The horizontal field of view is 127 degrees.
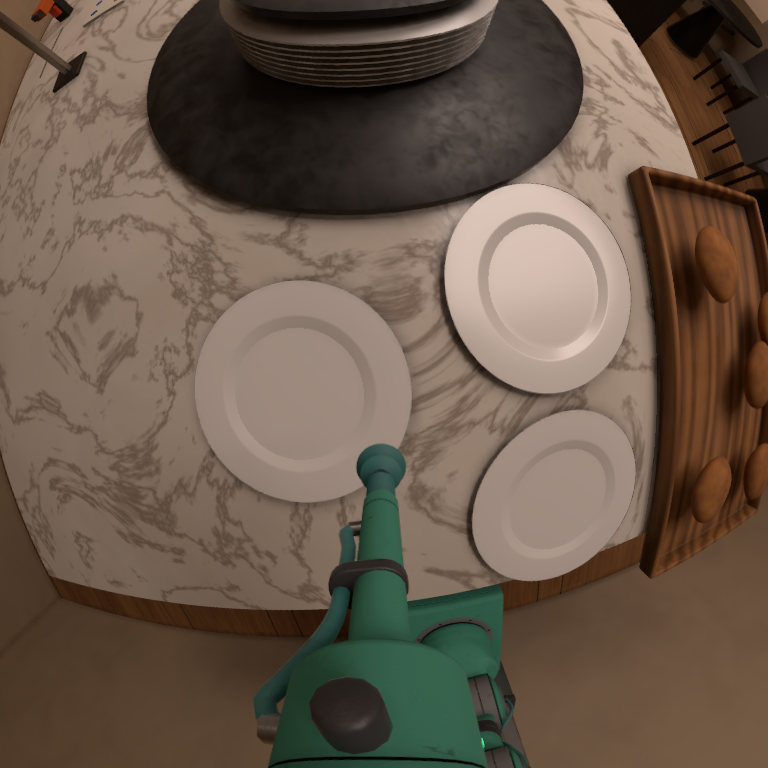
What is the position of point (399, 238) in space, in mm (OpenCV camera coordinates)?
(22, -202, 455)

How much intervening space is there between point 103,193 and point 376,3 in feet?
1.828

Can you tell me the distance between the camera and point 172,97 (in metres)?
0.376

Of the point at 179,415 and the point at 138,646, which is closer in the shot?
the point at 179,415

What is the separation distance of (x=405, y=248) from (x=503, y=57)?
40.9cm

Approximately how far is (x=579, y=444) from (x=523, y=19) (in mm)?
804

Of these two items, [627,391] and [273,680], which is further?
[627,391]

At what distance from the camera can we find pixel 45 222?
42.6cm

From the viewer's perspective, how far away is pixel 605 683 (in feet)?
2.929

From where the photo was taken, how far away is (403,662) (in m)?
0.054

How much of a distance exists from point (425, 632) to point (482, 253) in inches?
27.66

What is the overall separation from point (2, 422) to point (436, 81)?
1.174 metres

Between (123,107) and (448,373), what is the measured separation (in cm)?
83.0

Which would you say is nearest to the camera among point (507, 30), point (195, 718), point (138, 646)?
point (507, 30)

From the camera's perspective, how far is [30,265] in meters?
0.437

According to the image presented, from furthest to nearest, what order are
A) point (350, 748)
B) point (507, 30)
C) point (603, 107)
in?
point (603, 107), point (507, 30), point (350, 748)

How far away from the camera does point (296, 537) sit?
1.681 ft

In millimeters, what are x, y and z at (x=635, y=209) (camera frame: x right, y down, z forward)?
(444, -308, 446)

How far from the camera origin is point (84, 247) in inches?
17.34

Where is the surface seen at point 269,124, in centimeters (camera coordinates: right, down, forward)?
(-16.9, -38.3, 39.4)

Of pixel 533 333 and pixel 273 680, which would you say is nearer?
pixel 273 680

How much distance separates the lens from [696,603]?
1.051 m

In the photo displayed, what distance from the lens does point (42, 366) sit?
467mm
